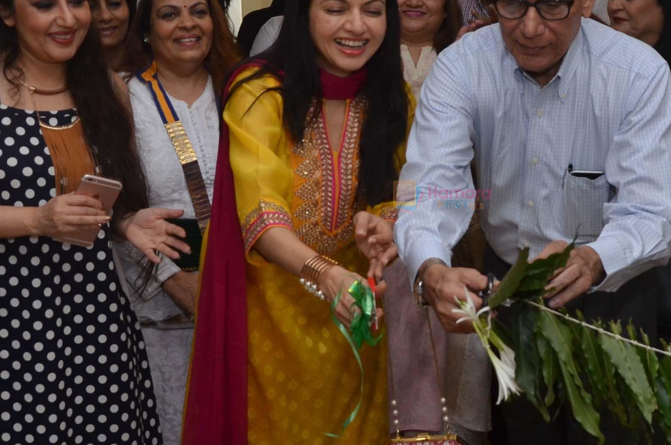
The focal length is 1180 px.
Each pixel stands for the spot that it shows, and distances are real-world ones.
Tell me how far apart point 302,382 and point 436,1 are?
1776mm

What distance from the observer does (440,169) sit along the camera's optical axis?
2432mm

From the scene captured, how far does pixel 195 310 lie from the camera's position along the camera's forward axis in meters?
2.67

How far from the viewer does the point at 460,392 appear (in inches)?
128

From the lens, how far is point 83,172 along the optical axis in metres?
2.61

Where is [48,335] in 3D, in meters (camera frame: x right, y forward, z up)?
(-0.61, 2.60, -0.24)

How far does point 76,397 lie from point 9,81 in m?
0.70

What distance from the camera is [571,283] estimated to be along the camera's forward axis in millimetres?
2092

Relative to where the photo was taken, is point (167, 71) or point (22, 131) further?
point (167, 71)

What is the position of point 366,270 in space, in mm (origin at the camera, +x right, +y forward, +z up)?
(74, 2721, -110)

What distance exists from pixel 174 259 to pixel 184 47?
62 cm

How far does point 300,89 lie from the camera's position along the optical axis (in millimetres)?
2532

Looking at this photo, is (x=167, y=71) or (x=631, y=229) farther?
(x=167, y=71)

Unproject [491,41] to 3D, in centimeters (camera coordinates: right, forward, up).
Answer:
(34, 252, 39)

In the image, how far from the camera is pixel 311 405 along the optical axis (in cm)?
262

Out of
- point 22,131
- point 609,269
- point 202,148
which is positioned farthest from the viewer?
point 202,148

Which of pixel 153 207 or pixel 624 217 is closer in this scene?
pixel 624 217

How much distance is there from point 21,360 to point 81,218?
399 mm

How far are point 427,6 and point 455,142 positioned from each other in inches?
62.0

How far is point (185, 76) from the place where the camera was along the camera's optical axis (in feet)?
10.2

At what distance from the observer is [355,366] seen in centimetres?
266

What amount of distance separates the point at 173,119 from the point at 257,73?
513 mm

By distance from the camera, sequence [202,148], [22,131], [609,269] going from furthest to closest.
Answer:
[202,148] > [22,131] > [609,269]
